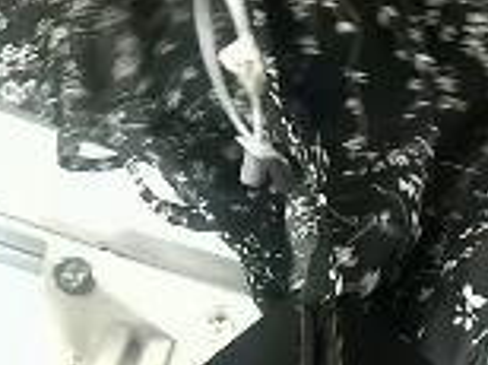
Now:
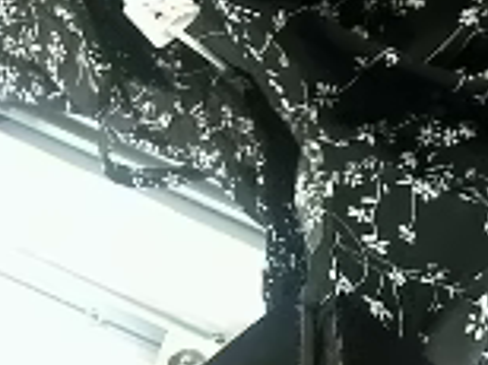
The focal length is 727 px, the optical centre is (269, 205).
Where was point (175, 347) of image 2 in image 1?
[59, 257]
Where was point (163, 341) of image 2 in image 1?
[45, 252]
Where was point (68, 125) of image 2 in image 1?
out of view
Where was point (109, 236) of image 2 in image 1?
out of view
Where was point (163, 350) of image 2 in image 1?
[47, 261]
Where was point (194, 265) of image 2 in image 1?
[69, 176]
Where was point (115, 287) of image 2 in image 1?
out of view
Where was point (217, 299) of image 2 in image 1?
[94, 208]
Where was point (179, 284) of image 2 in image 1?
[56, 196]
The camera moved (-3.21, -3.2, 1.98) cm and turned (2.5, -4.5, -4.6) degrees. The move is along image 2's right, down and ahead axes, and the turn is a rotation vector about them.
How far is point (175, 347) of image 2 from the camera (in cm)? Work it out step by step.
In image 1: (59, 257)
Lens distortion: small
Corrected for the turn = (59, 257) rotated by (-2.5, 4.5, 4.6) degrees = (114, 273)
Disparity in y = 273 − 347 = -74 px
Pixels from centre = 273 − 205 = 68 px
Depth = (focal length × move down − pixels from centre × move ahead) / disparity = (727 × (-3.2) − 68 × 1.98) / (-74) = (-2326.4 − 134.64) / (-74) = -2461.04 / (-74) = 33.3 cm
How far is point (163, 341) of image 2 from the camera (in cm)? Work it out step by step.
In image 1: (45, 252)
Lens distortion: small
Corrected for the turn = (45, 252) rotated by (-2.5, 4.5, 4.6) degrees = (101, 267)
Disparity in y = 267 − 341 = -74 px
Pixels from centre = 267 − 205 = 62 px
Depth = (focal length × move down − pixels from centre × move ahead) / disparity = (727 × (-3.2) − 62 × 1.98) / (-74) = (-2326.4 − 122.76) / (-74) = -2449.16 / (-74) = 33.1 cm
